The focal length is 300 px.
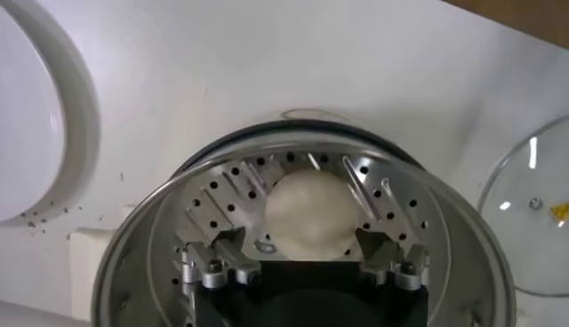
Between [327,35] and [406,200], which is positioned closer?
[406,200]

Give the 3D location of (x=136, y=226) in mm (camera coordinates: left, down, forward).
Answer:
(99, 39, 192)

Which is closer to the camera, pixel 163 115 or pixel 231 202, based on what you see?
pixel 231 202

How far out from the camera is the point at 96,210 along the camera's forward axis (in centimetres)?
41.6

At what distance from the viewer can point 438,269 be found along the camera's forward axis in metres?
0.272

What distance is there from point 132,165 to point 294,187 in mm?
268

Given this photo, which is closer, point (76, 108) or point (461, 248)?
point (461, 248)

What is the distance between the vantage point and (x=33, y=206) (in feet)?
1.249

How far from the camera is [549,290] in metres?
0.452

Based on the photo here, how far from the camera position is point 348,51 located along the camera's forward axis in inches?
13.94

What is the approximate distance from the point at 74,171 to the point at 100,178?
0.036 metres

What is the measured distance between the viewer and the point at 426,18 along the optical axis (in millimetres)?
344

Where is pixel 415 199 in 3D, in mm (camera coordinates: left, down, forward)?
(-109, 28, 250)

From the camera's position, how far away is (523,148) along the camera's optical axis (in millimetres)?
384

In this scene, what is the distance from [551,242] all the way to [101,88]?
650 mm

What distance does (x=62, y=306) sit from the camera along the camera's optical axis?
0.465m

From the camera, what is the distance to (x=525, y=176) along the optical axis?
394 millimetres

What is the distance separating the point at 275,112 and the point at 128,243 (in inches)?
9.10

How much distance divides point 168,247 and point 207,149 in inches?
3.95

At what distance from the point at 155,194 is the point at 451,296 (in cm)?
26.9

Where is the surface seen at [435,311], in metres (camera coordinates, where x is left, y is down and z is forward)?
(-0.144, 0.141, 0.286)
